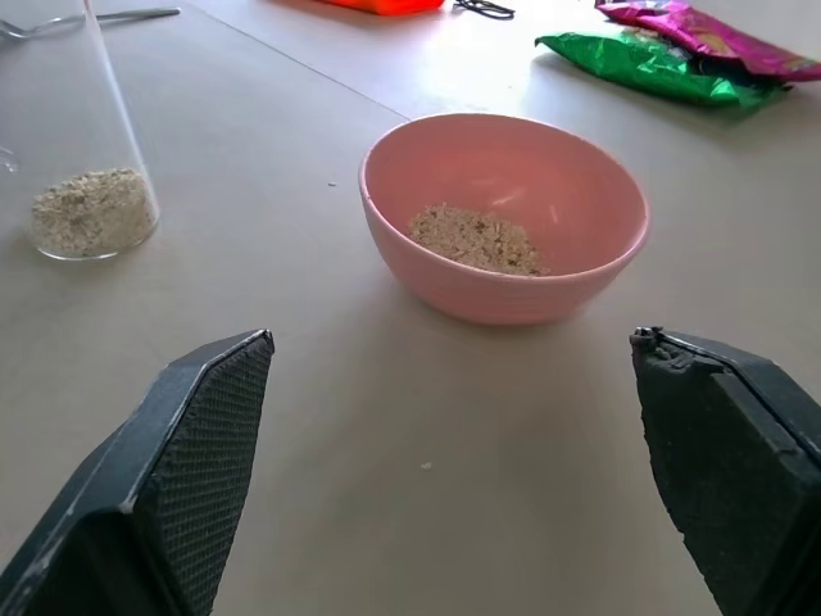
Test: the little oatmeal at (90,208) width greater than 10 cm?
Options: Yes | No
No

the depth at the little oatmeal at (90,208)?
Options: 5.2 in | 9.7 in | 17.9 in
9.7 in

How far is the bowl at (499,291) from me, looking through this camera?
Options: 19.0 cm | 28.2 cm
19.0 cm

